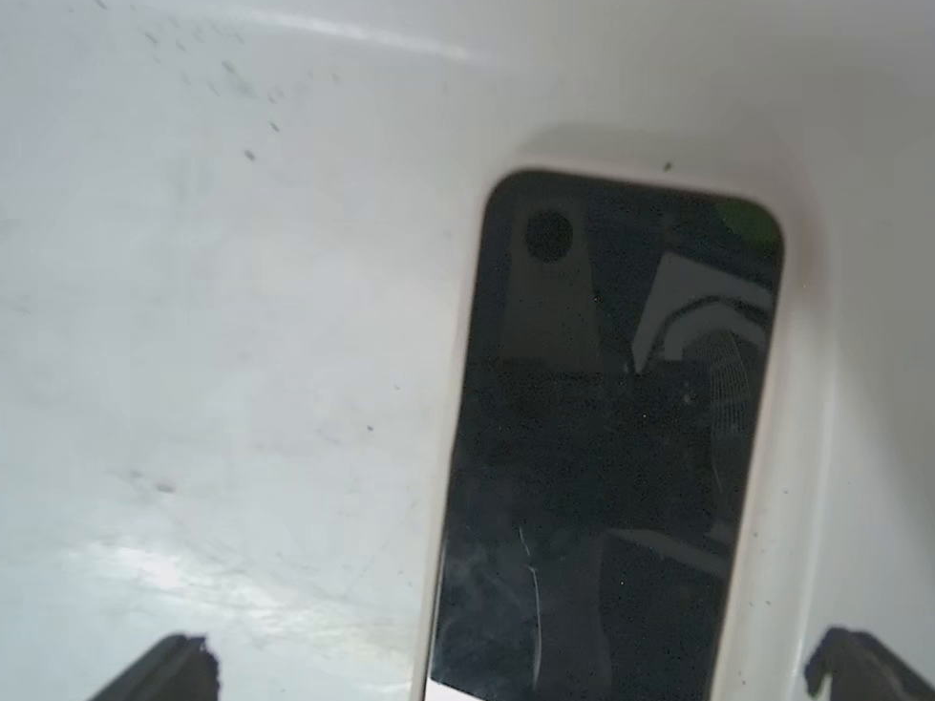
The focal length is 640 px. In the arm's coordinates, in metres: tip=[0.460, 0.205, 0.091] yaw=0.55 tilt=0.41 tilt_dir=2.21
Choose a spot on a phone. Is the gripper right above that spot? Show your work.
Phone: pixel (602, 492)
Going straight down, the gripper lands at: (531, 467)
Error right in the picture: about 0.017 m
Error up in the picture: about -0.006 m
Picture right, in the arm's axes = (cos(yaw), sin(yaw)) = (cos(0.55), sin(0.55)) = (0.853, 0.523)
Picture up, in the arm's axes = (-sin(yaw), cos(yaw)) = (-0.523, 0.853)
Move = error right * picture right + error up * picture up = 0.017 * (0.853, 0.523) + (-0.006) * (-0.523, 0.853) = (0.018, 0.004) m
Goal = tip + move = (0.460, 0.205) + (0.018, 0.004) = (0.478, 0.209) m
Distance to move = sqrt(0.018^2 + 0.004^2) = 0.018 m
Lined up (within 0.02 m)? 0.018 < 0.02, so yes
